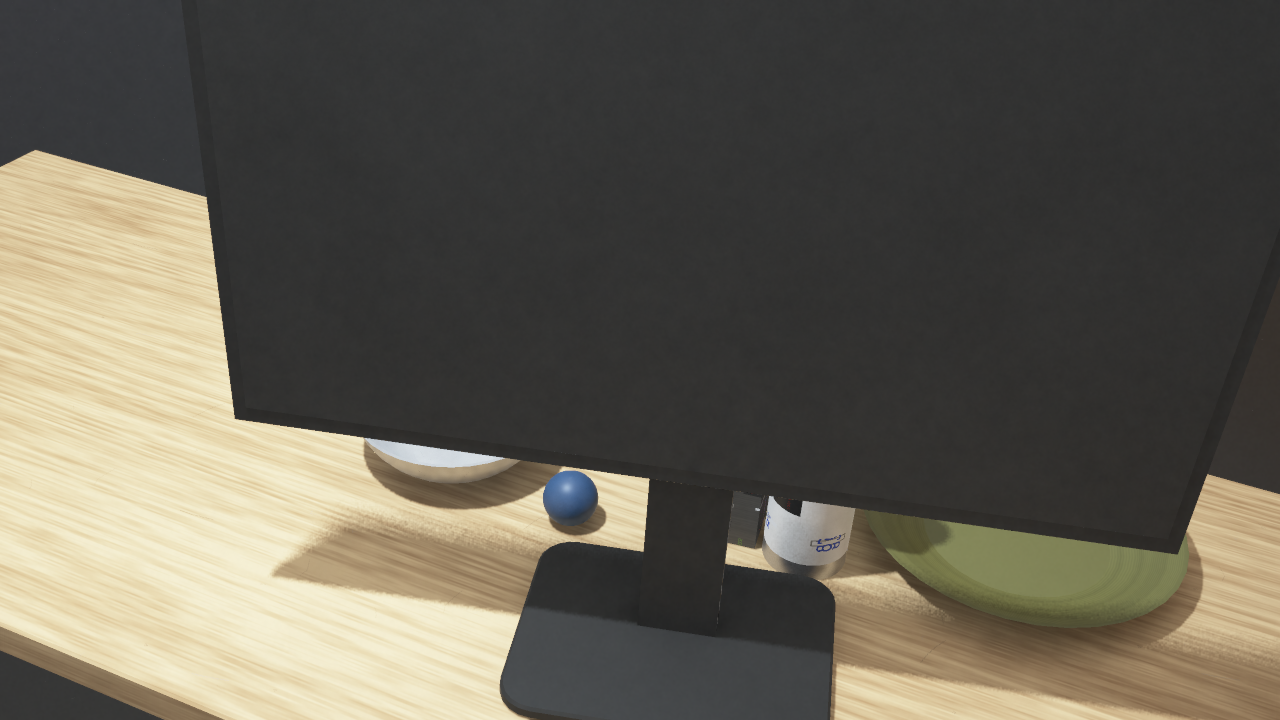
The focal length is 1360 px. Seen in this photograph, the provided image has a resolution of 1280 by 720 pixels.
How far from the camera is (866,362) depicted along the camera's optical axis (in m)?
0.795

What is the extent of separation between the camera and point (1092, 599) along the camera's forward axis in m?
1.004

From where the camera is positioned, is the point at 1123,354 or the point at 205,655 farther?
the point at 205,655

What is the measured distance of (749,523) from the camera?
1029 millimetres

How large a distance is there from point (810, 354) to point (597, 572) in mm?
284

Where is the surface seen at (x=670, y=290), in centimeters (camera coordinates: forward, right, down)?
(79.0, 1.8, -4.0)

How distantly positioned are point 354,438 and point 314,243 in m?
0.348

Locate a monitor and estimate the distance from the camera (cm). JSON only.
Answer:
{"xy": [749, 279], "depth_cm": 77.8}

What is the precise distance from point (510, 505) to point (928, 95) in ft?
1.671

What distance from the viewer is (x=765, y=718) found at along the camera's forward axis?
0.887m

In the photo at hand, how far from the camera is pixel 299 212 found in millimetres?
800

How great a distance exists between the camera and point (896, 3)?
26.77 inches

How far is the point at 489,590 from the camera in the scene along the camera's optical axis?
3.234 feet

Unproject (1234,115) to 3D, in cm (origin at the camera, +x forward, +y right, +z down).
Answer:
(68.4, 30.0, -12.3)

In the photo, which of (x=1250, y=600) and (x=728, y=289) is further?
(x=1250, y=600)

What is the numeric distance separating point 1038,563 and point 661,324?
1.369ft

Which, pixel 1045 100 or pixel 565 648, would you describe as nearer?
pixel 1045 100

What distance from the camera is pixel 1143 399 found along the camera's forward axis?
0.780 metres
